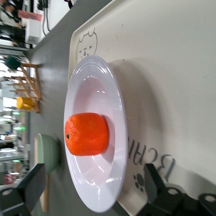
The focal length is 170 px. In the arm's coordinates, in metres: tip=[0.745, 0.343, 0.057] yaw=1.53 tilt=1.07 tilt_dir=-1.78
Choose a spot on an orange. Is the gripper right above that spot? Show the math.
Orange: at (87, 134)
Spot straight below the gripper: (117, 166)
Gap right in the image ≈ -0.064 m
Gap up in the image ≈ 0.027 m
Image right, in the arm's axes = (cos(yaw), sin(yaw)) = (cos(1.53), sin(1.53)) = (0.041, 0.999)
Image up, in the arm's axes = (-sin(yaw), cos(yaw)) = (-0.999, 0.041)
Move = gap right × image right + gap up × image up = -0.064 × (0.041, 0.999) + 0.027 × (-0.999, 0.041) = (-0.030, -0.063) m
Target = tip + move = (0.745, 0.343) + (-0.030, -0.063) = (0.715, 0.280) m
Distance to move = √((-0.030)² + (-0.063)²) = 0.070 m
Lined up (within 0.02 m)? 0.070 ≥ 0.02, so no
